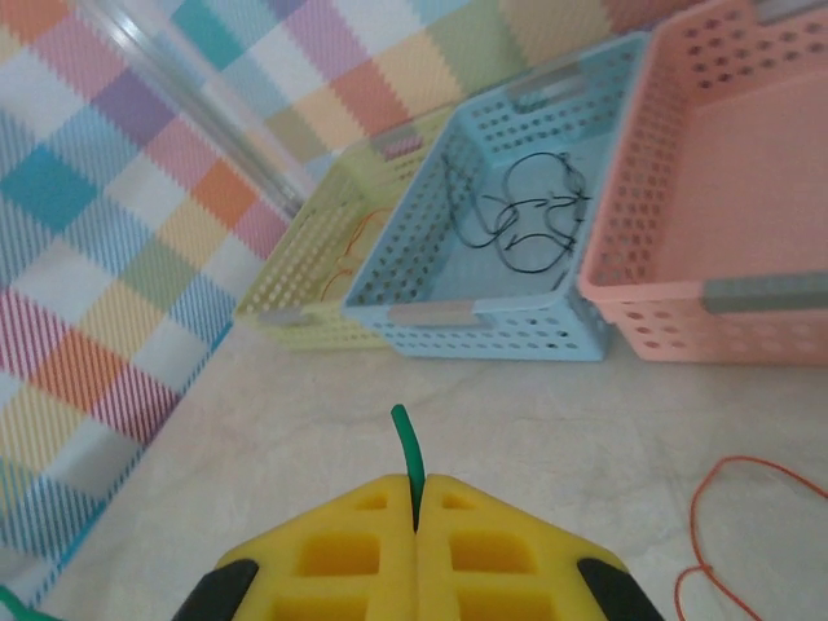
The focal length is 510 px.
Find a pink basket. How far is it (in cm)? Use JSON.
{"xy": [705, 264], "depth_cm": 34.1}
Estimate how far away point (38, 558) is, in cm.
65.5
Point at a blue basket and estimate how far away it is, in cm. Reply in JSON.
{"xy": [531, 142], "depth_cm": 54.7}
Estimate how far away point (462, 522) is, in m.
0.07
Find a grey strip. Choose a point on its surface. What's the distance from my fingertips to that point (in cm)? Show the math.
Where the fingertips would meet: pixel (416, 504), depth ~ 9.3 cm
Grey strip: pixel (785, 291), depth ~ 21.3 cm
Forward = object depth - fingertip depth = 21.3 - 9.3 = 12.0 cm
Right of the fingertips ~ 15.9 cm
Down from the fingertips ~ -4.4 cm
Distance = sqrt(forward**2 + right**2 + down**2) = sqrt(12.0**2 + 15.9**2 + (-4.4)**2) = 20.4 cm
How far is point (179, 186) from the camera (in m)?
0.79
